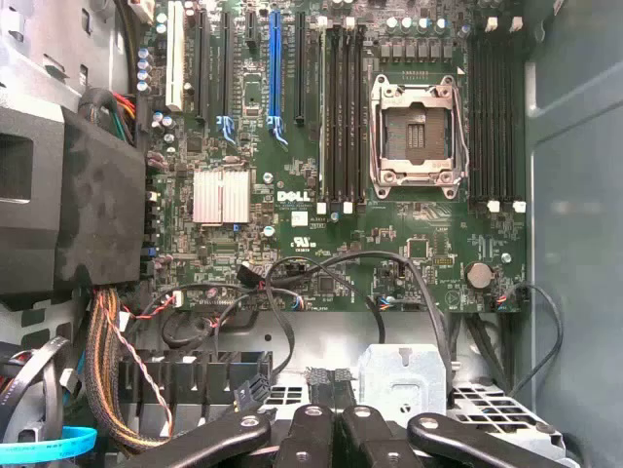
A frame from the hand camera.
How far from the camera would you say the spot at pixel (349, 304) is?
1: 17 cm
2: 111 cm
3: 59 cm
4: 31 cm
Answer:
4: 31 cm
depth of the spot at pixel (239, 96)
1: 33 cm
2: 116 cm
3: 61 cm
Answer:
1: 33 cm
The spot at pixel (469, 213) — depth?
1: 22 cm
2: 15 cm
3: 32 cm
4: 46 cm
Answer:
3: 32 cm
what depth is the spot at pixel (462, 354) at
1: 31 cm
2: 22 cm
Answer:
1: 31 cm
